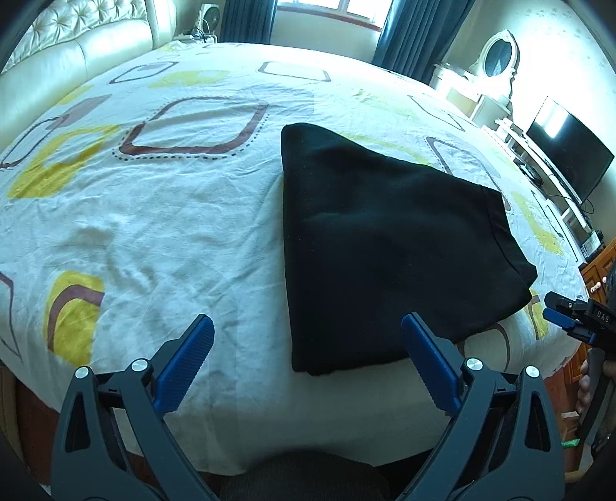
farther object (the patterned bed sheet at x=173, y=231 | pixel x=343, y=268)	The patterned bed sheet at x=173, y=231.
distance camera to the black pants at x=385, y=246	17.7 cm.
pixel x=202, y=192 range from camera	22.2 cm.
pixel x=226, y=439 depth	11.5 cm.
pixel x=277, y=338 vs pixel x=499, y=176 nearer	Pixel x=277, y=338.
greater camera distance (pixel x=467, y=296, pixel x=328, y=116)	Pixel x=328, y=116.
